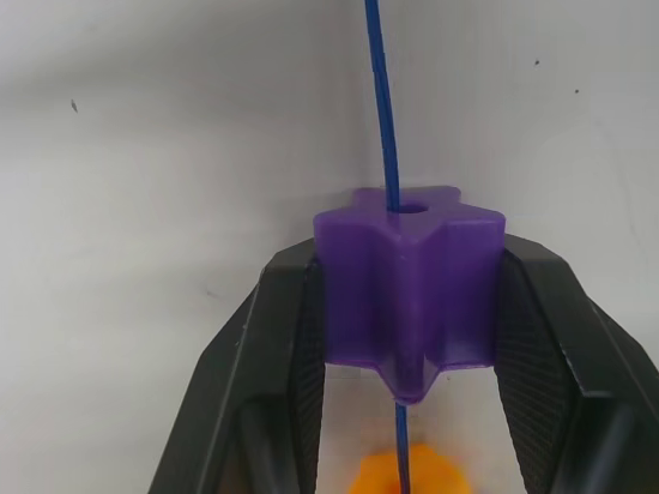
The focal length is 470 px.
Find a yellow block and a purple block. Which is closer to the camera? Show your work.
Yellow block: at (434, 473), depth ~ 10.8 cm
Purple block: at (410, 277), depth ~ 7.4 cm
Comparison: 7.4 < 10.8
Answer: purple block
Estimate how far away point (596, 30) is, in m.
0.091
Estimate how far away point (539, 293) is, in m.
0.068
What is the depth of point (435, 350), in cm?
8.2
